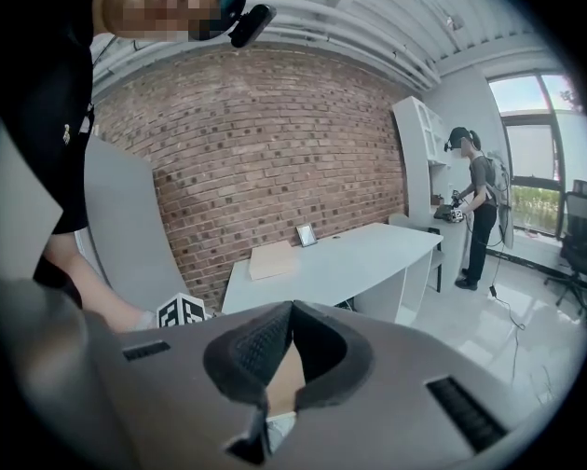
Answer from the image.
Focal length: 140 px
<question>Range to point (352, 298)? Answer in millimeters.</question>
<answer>~1102mm.</answer>
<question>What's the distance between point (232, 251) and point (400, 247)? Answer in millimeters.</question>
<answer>~995mm.</answer>
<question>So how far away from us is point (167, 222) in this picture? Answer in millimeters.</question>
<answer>~705mm.</answer>
